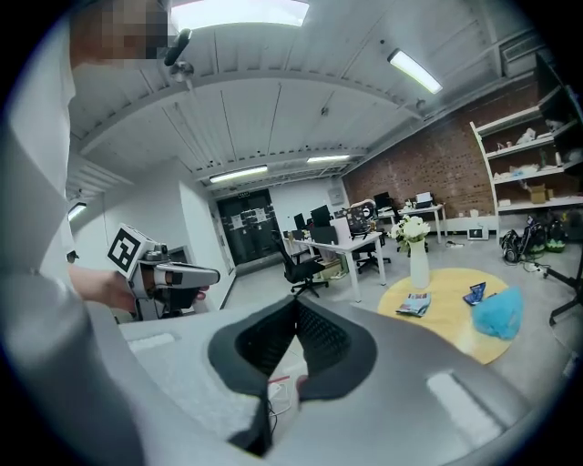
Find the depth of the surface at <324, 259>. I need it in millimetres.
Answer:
Approximately 2578 mm
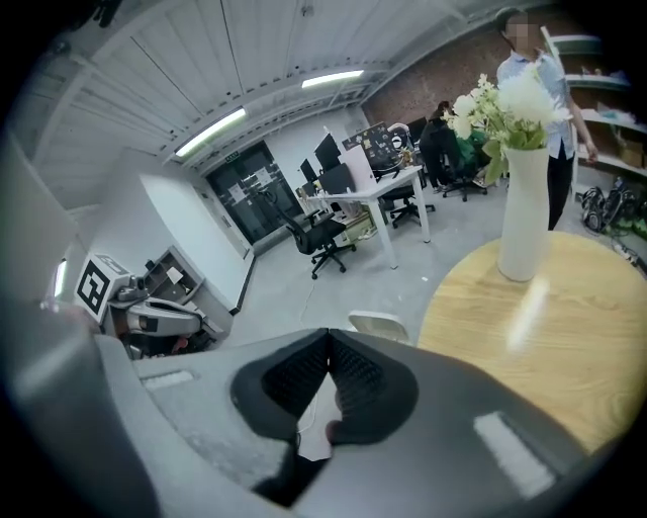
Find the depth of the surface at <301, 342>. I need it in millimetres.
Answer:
Approximately 83 mm
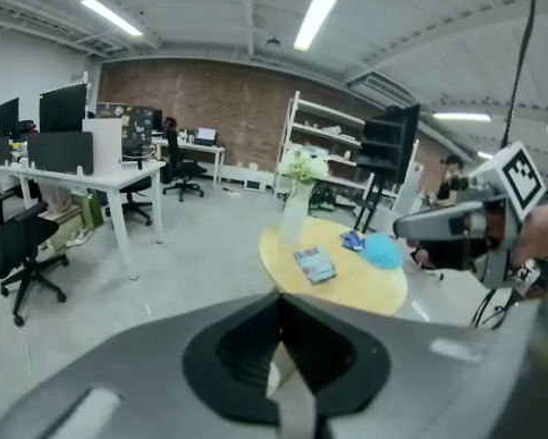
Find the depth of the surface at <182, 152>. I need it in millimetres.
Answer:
Approximately 2207 mm
